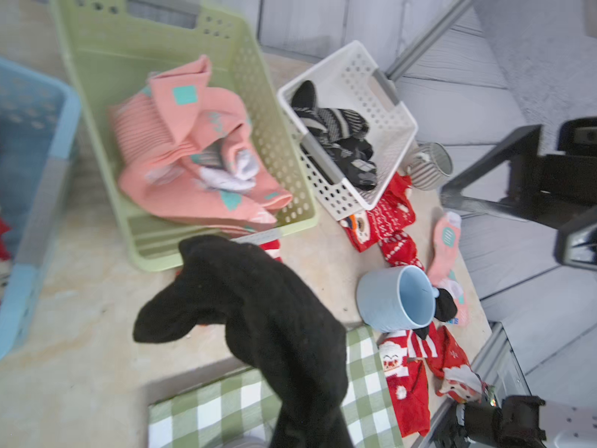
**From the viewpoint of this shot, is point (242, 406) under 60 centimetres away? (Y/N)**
Y

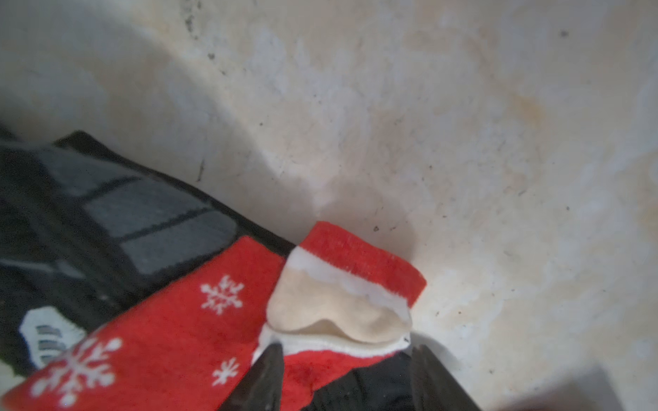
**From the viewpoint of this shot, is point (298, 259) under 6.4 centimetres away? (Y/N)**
N

